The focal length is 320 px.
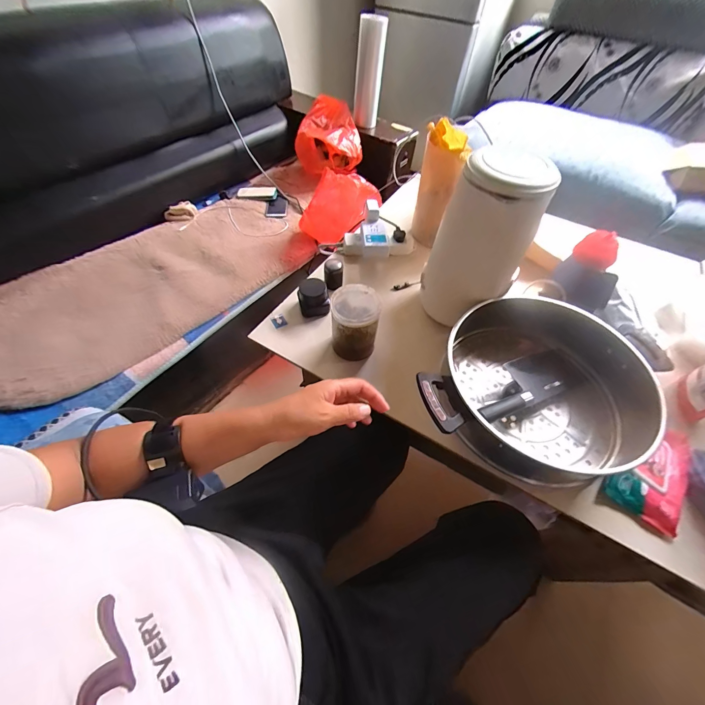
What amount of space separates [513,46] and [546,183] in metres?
2.062

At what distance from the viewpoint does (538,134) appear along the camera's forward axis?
1.490m

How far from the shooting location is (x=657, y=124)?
1606mm

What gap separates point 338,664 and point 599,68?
8.351ft

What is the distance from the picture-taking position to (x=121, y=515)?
10.35 inches

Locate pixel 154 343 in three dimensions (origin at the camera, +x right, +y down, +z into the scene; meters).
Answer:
(-0.507, -0.022, 0.823)

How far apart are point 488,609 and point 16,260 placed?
4.267 feet

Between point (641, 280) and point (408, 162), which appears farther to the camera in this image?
point (408, 162)

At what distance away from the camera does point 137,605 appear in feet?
0.684

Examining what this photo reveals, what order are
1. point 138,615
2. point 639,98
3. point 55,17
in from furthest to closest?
point 639,98, point 55,17, point 138,615

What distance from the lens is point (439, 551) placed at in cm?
45.8

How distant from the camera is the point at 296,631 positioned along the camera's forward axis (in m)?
0.328

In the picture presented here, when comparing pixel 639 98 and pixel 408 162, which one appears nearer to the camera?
pixel 408 162

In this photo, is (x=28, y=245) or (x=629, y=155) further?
(x=629, y=155)

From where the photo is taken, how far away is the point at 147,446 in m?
0.343

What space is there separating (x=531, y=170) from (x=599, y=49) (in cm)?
198.8

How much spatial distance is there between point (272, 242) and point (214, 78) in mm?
616

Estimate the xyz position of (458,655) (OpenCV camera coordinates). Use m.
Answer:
(0.121, 0.343, 0.365)

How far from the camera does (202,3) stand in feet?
3.513

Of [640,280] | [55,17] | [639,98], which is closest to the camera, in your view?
[640,280]

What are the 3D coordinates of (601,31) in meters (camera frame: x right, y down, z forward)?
(1.240, -1.603, 1.605)

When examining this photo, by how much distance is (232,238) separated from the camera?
42.26 inches

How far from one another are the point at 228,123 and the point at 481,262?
1203 mm
